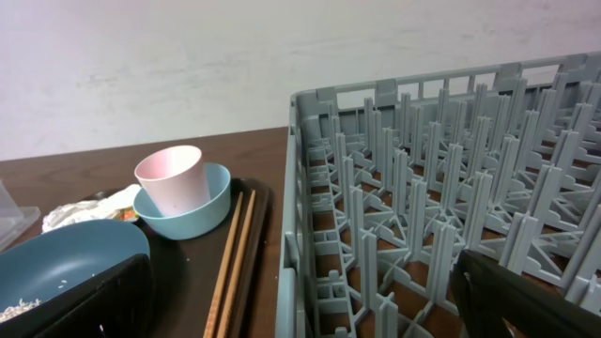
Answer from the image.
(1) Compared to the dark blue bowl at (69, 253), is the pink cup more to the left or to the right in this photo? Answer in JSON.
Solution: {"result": "right"}
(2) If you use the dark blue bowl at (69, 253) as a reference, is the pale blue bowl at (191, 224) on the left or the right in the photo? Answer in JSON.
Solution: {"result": "right"}
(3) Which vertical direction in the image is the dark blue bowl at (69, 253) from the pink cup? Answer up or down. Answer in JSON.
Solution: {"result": "down"}
